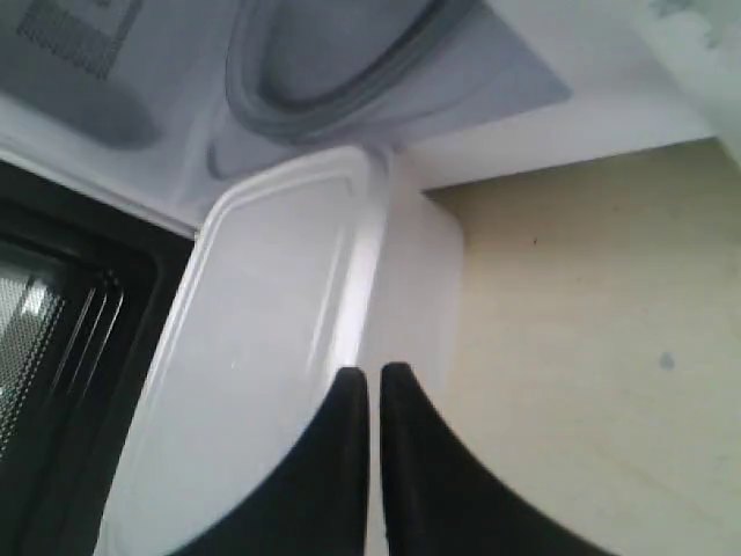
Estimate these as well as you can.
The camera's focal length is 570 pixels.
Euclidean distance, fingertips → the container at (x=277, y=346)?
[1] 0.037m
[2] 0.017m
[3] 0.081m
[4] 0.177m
[3]
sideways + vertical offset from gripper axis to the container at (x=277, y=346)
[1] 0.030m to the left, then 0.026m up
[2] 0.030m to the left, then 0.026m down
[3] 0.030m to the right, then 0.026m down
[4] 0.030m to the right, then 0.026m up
[2]
